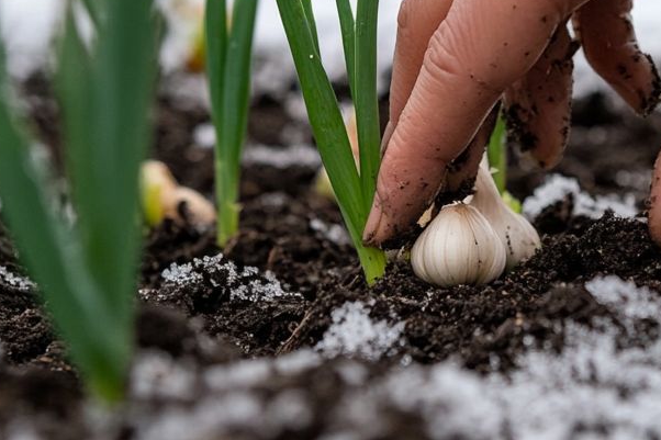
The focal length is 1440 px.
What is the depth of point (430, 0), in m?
0.324
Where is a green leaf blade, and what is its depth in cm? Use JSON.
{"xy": [307, 63], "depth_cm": 33.1}
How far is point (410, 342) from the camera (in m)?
0.296
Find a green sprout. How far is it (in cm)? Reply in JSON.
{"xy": [91, 150], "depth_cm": 23.4}
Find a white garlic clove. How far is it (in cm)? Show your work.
Pixel: (505, 220)
Endpoints: (478, 169), (528, 259)
Apparent size = sqrt((528 - 478)^2 + (259 - 169)^2) = 103 px
True size ≈ 2.4 cm
Distance from the camera = focal length * true size / apparent size = 1440 * 2.4 / 103 = 33.6 cm
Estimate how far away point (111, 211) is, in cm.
23.7
